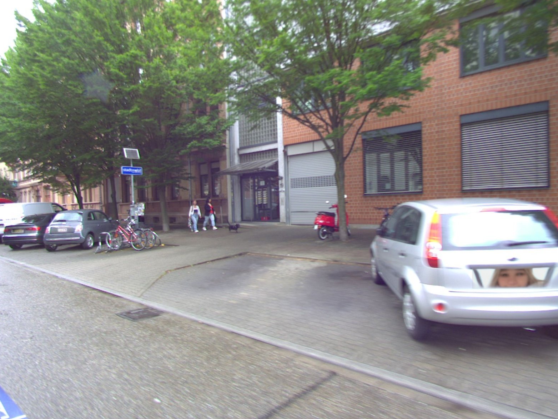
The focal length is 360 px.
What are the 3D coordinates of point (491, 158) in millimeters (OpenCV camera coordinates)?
(6805, -1601, 11564)

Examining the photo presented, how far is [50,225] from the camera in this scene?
42.8ft

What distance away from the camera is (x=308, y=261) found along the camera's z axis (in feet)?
29.6

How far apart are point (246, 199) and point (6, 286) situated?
1318cm

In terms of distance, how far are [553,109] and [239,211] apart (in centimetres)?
1385

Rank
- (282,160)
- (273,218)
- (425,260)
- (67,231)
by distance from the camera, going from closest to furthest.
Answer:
(425,260) → (67,231) → (282,160) → (273,218)

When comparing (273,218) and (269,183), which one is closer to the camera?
(269,183)

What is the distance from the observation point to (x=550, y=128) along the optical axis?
10.6 meters

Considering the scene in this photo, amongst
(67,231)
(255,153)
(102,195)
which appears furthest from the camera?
(102,195)

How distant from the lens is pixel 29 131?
52.9 feet

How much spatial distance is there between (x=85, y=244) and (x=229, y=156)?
8.85 m

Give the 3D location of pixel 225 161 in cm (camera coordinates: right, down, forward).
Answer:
(-302, -259, 1982)

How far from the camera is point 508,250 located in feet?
10.9

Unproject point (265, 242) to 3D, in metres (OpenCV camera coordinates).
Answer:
(-0.49, 1.12, 12.34)

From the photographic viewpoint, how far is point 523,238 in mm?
3318

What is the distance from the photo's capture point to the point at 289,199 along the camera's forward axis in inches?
675

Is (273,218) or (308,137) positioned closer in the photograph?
(308,137)

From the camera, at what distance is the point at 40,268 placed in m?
9.88

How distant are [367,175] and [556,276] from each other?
11.7 metres

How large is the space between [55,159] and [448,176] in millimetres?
19097

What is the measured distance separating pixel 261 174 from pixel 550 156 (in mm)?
11826

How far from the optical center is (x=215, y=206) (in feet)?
67.0

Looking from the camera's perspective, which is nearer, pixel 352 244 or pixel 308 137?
pixel 352 244
